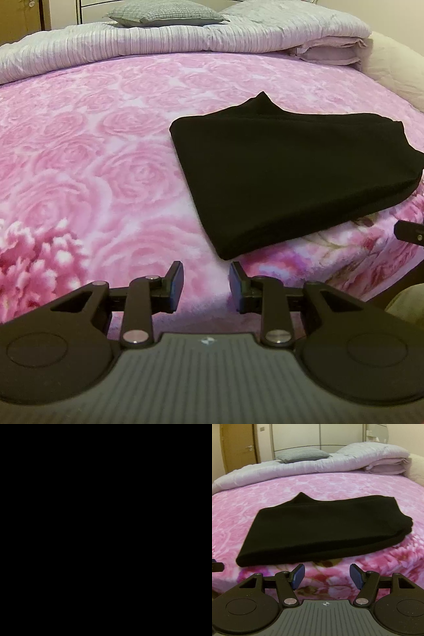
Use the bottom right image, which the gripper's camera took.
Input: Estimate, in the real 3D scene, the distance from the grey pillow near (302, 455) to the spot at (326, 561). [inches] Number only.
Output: 35.1
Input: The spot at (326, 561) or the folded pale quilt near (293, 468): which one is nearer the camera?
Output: spot at (326, 561)
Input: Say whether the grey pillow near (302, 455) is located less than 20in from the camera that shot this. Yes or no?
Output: No
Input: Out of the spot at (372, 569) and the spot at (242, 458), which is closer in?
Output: spot at (372, 569)
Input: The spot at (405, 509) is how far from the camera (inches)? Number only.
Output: 15.5
